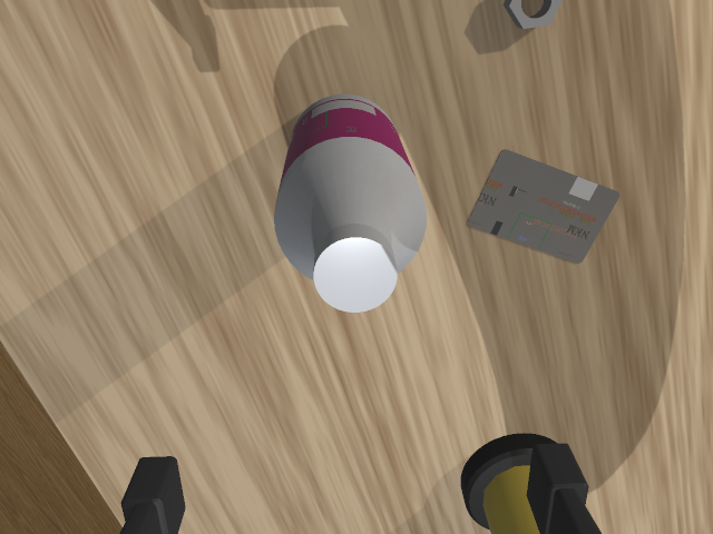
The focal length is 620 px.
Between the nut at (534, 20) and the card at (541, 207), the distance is 11.6 cm.
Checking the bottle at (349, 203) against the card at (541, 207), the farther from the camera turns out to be the card.
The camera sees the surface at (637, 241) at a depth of 41.3 cm.
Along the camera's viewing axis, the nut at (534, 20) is 33.8 cm out.
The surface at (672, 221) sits 40.8 cm from the camera.
